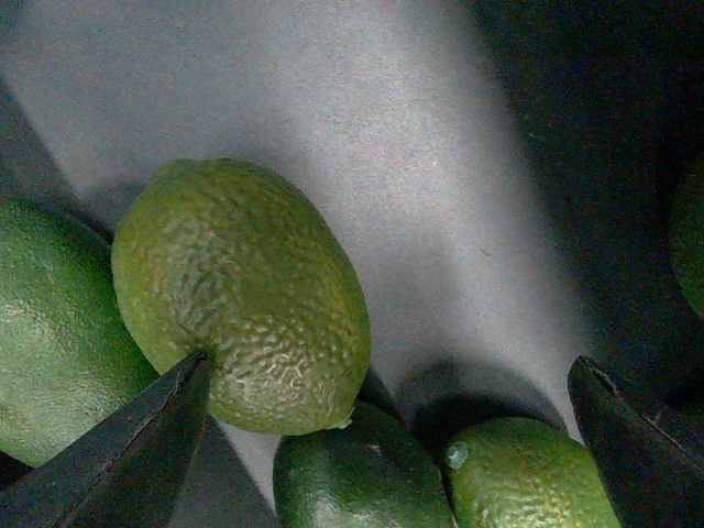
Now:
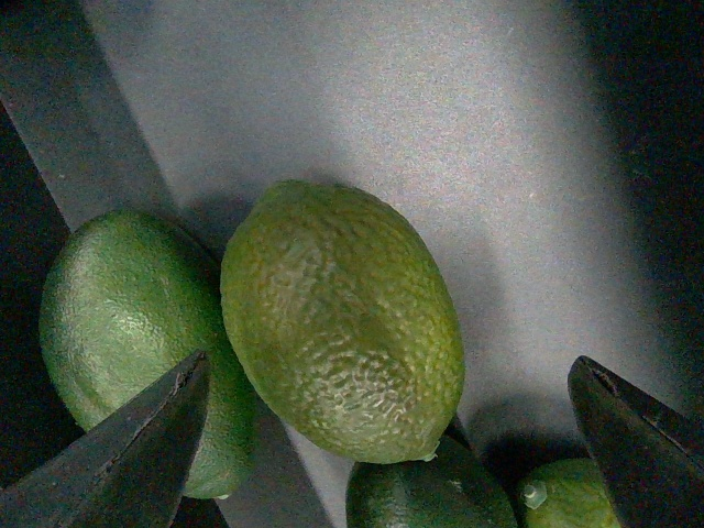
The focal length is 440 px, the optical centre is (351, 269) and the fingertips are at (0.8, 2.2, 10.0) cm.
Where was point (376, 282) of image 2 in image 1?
[256, 248]
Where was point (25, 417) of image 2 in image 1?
out of view
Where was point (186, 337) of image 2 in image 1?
[75, 322]
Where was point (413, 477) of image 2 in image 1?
[332, 446]
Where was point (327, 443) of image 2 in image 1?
[227, 416]
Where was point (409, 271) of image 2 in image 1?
[293, 235]
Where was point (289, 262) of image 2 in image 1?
[167, 235]
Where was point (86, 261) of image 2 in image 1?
out of view
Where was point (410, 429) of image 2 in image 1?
[310, 393]
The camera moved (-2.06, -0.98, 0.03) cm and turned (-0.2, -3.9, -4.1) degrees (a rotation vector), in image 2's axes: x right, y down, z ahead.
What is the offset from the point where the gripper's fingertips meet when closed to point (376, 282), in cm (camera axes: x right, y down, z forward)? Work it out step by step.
In image 1: (256, 248)
Lens distortion: small
Without the rotation = (256, 248) rotated by (0.2, 3.9, 4.1) degrees = (289, 241)
Parallax in x = 289 - 376 = -87 px
Pixels from centre = 289 - 351 = -62 px
Depth = (focal length · move right - pixels from centre · move ahead) / parallax = (440 · (-2.06) - (-62) · 0.03) / (-87) = (-906.4 - (-1.86)) / (-87) = -904.54 / (-87) = 10.4 cm
Right of the camera = (x - centre x) · depth / focal length = (376 - 351) · 10.4 / 440 = 0.6 cm
Down from the camera = (y - centre y) · depth / focal length = (282 - 269) · 10.4 / 440 = 0.3 cm
Offset = (right, down, depth) - fingertips = (0.6, 0.3, 10.4) - (0.8, 2.2, 10.0) = (-0.2, -1.9, 0.4) cm
If I closed now, would that point be between the fingertips? maybe
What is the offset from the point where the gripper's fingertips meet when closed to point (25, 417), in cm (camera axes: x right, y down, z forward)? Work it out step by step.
In image 1: out of view, so can't triangulate
Depth ≈ 13.2 cm
Right of the camera = (x - centre x) · depth / focal length = (25 - 351) · 13.2 / 440 = -9.8 cm
Down from the camera = (y - centre y) · depth / focal length = (417 - 269) · 13.2 / 440 = 4.4 cm
Offset = (right, down, depth) - fingertips = (-9.8, 4.4, 13.2) - (0.8, 2.2, 10.0) = (-10.6, 2.2, 3.2) cm
If I closed now, would that point be between the fingertips? no
